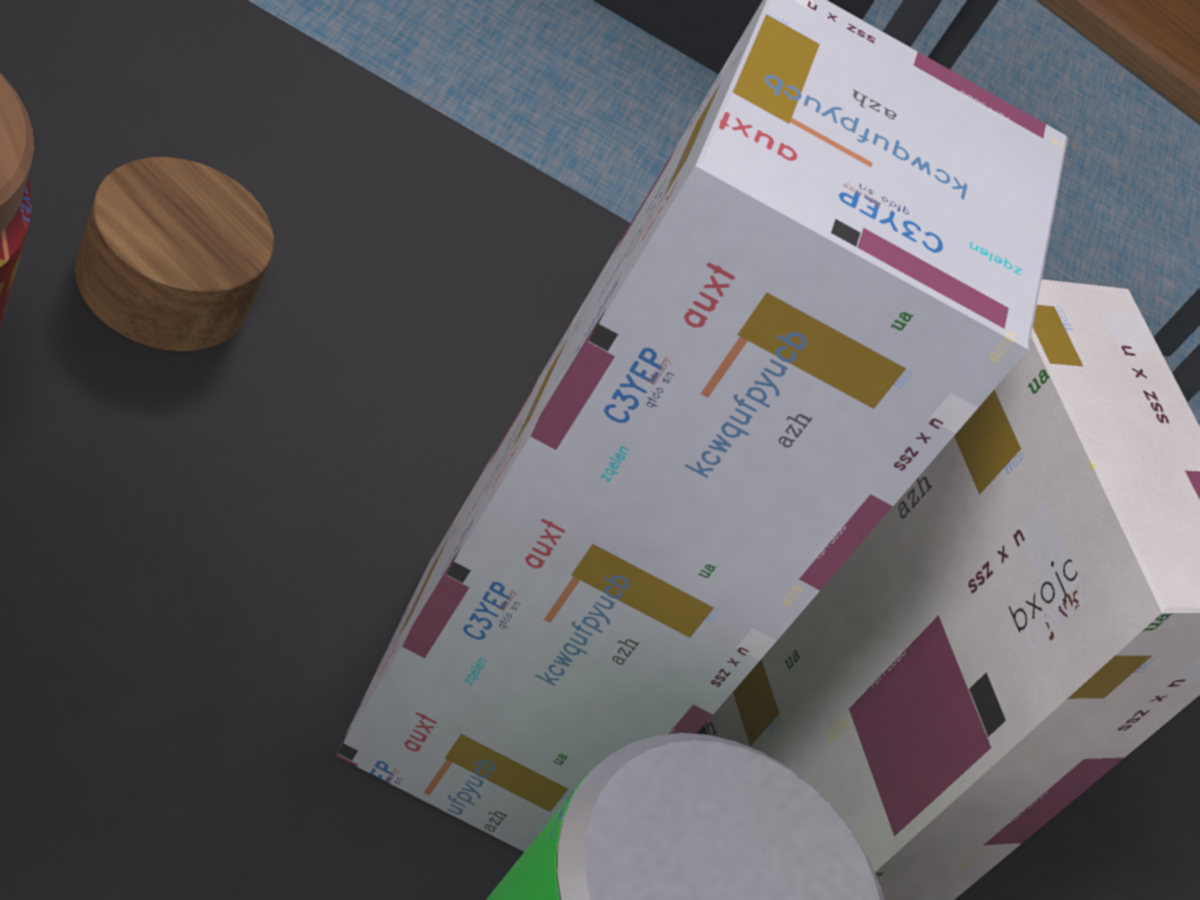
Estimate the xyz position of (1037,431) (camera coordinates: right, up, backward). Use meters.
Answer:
(0.097, 0.004, -0.427)

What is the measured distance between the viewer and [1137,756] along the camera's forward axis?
612 millimetres

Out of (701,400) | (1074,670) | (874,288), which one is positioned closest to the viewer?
(874,288)

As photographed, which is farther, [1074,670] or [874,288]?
[1074,670]

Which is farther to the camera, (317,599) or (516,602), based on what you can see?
(317,599)

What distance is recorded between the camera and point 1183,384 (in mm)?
1673

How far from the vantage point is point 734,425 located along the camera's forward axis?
381 millimetres

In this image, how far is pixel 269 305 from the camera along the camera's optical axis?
1.906 ft

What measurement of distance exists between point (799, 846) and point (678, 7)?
1.743 metres

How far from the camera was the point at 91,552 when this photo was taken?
0.502m

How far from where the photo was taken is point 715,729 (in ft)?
1.781

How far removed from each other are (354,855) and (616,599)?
10.8 cm

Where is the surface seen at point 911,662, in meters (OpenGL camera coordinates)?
(0.075, -0.051, -0.464)

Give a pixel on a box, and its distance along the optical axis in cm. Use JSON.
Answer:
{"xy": [720, 415], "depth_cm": 38.0}

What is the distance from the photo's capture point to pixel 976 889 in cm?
55.3

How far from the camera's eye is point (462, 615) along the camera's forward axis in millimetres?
443

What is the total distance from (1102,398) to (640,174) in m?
1.528

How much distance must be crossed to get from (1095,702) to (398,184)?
1.027 feet
